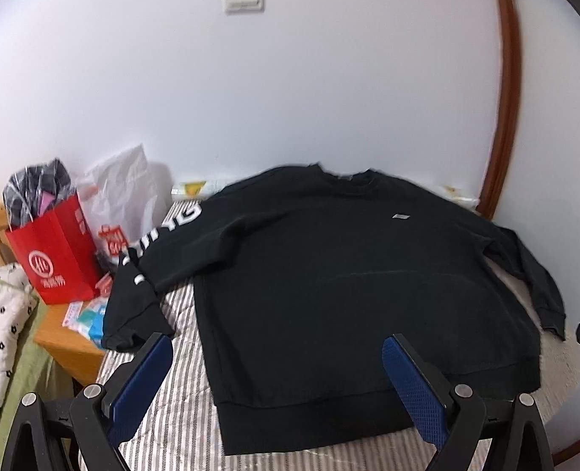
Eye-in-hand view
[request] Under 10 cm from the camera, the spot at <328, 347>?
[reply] No
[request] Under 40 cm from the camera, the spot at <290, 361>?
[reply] Yes
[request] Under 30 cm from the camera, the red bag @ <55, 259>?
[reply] No
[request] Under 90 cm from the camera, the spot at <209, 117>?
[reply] Yes
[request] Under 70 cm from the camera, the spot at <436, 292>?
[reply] Yes
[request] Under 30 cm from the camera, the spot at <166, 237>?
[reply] No
